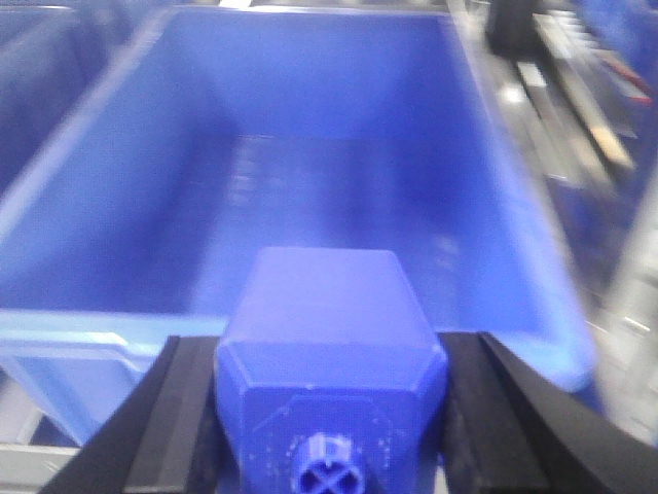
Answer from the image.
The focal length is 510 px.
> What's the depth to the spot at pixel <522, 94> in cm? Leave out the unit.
85.0
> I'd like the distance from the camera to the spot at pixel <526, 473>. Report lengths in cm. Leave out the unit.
6.8
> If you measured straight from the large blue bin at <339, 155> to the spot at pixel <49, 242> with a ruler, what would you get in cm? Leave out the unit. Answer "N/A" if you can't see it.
38.5
